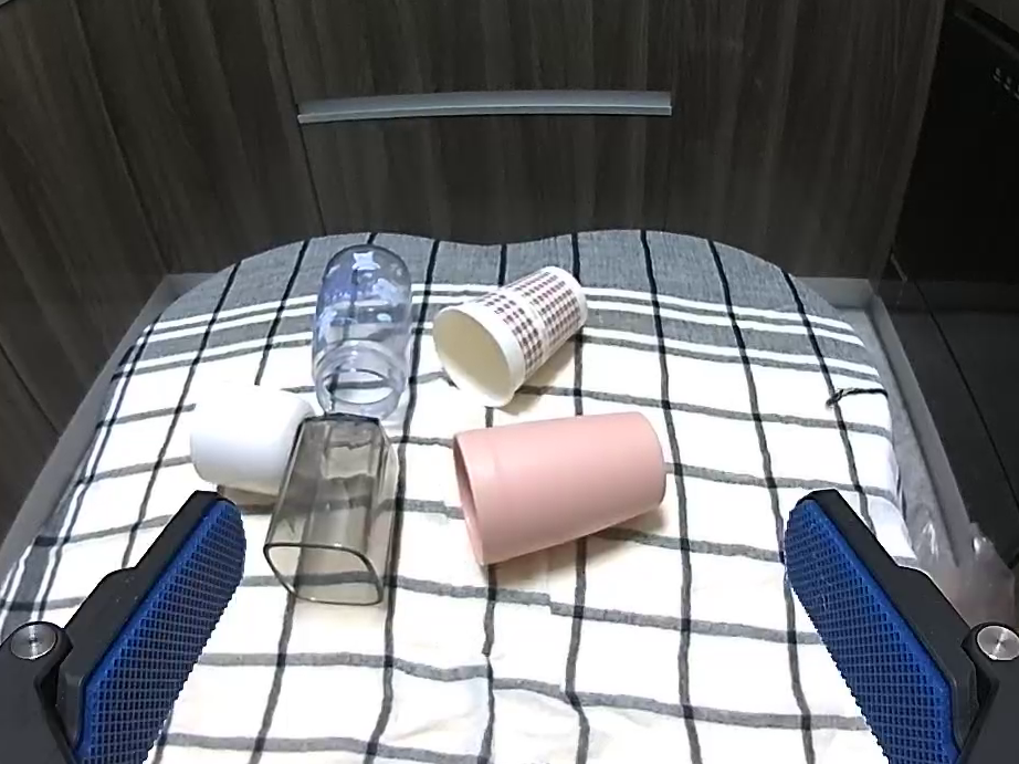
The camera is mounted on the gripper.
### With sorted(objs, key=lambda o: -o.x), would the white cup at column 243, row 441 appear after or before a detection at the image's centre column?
after

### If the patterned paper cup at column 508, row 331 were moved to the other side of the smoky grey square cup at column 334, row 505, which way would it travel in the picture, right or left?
left

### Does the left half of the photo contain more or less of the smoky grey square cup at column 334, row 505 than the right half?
more

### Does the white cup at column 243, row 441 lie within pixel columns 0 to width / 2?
yes

